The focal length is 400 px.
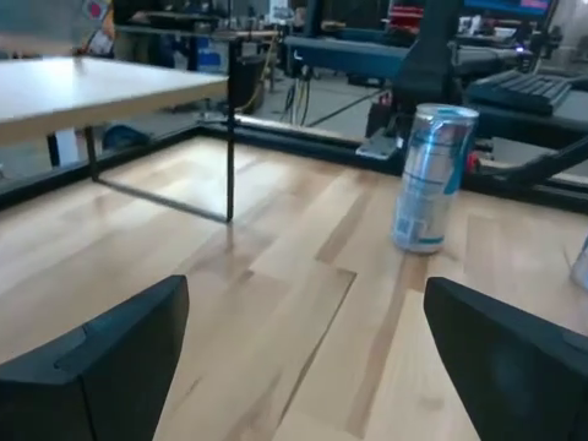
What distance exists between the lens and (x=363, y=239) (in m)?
0.414

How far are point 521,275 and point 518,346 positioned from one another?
0.351 metres

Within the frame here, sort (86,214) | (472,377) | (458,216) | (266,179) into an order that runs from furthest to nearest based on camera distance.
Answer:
(266,179), (458,216), (86,214), (472,377)

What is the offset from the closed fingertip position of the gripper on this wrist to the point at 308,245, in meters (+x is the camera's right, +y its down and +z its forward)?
(0.009, 0.005, 0.285)

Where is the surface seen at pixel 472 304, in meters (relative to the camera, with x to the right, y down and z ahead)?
(0.039, 0.018, 0.088)

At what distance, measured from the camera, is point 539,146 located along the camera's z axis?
0.785 metres

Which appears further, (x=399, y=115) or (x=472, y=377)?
(x=399, y=115)

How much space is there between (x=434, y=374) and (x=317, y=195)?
0.285 metres

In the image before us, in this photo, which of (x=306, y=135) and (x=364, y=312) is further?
(x=306, y=135)

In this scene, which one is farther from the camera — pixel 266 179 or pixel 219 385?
pixel 266 179

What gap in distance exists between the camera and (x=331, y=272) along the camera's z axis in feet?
1.167

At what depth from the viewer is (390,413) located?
0.231 meters

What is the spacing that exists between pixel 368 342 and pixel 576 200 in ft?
1.323

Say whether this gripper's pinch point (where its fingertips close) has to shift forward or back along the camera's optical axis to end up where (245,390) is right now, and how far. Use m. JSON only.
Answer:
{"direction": "forward", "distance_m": 0.125}

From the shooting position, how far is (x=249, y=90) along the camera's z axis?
4.169m

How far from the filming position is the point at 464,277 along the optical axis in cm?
36.7

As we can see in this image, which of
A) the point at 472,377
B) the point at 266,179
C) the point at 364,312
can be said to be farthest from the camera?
the point at 266,179

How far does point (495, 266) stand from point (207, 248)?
10.87 inches

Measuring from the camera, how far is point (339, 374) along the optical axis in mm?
253

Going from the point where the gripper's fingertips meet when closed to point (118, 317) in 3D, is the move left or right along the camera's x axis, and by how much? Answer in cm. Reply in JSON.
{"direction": "left", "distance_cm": 3.9}

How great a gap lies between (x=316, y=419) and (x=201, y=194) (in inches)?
12.72

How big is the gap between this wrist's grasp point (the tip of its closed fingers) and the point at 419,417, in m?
0.167

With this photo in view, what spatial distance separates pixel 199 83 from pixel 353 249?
20.9 cm

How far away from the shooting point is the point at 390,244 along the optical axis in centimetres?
41.1

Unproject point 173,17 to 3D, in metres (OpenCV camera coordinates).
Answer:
(-1.112, -1.863, 3.581)

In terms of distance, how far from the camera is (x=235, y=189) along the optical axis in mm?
501

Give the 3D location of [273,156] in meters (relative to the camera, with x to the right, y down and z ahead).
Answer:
(-0.033, -0.101, 0.627)
